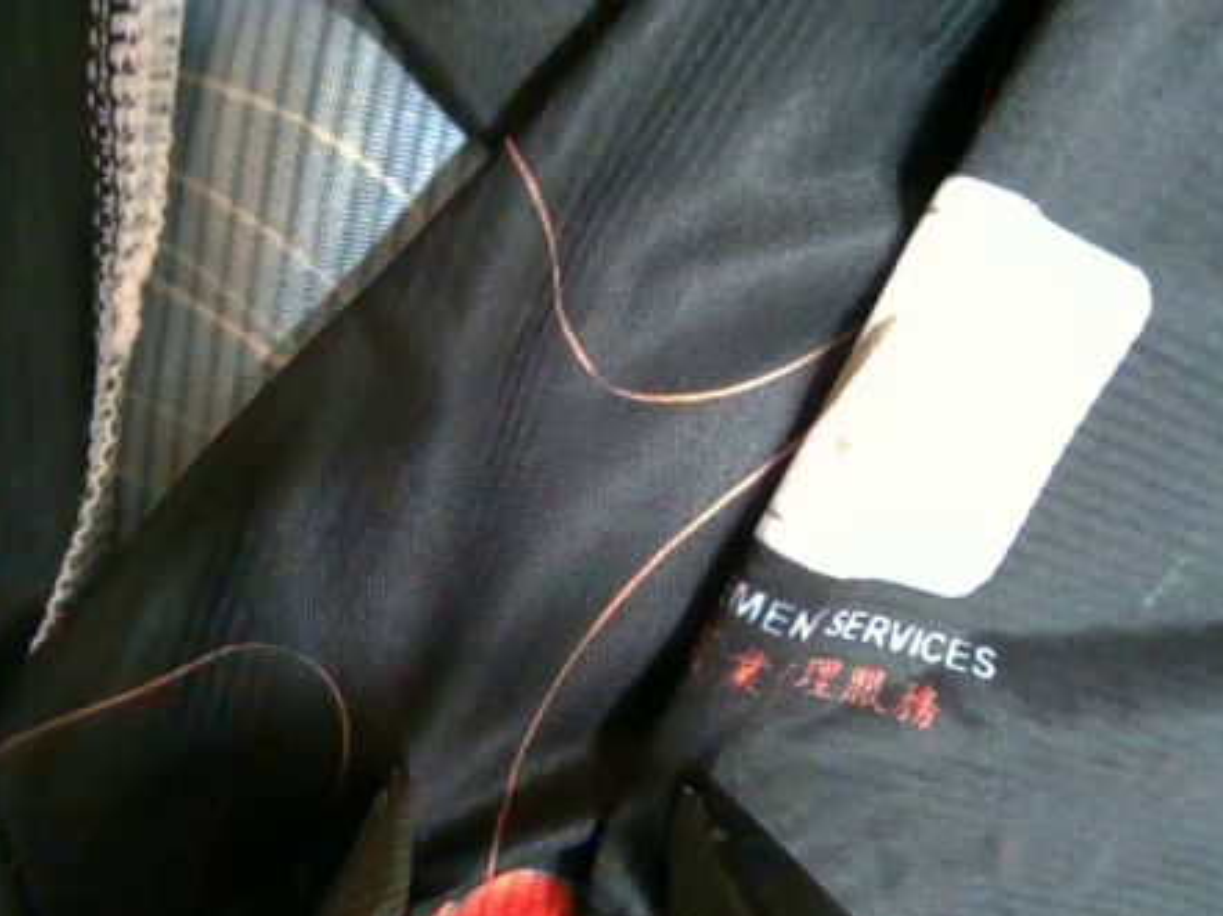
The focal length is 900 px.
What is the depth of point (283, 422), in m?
0.082
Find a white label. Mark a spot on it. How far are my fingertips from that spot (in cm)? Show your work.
Where the fingertips would meet: pixel (536, 818), depth ~ 9.5 cm
White label: pixel (1014, 308), depth ~ 9.3 cm
Forward = object depth - fingertip depth = 9.3 - 9.5 = -0.2 cm
Right of the fingertips ~ 5.0 cm
Down from the fingertips ~ -5.4 cm
Distance = sqrt(forward**2 + right**2 + down**2) = sqrt((-0.2)**2 + 5.0**2 + (-5.4)**2) = 7.4 cm
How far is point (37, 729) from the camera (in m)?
0.085
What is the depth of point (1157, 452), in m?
0.102
